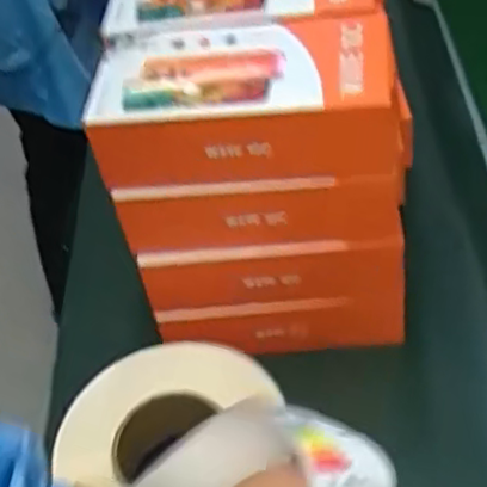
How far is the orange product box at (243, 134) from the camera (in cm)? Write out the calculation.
Opposite edges: (84, 123), (397, 92)
Real span ≈ 20.4 cm
Span in pixels = sqrt((397 - 84)^2 + (123 - 92)^2) = 315 px
Focal length ≈ 830 px
Distance from the camera = focal length * real span / span in pixels = 830 * 20.4 / 315 = 53.8 cm
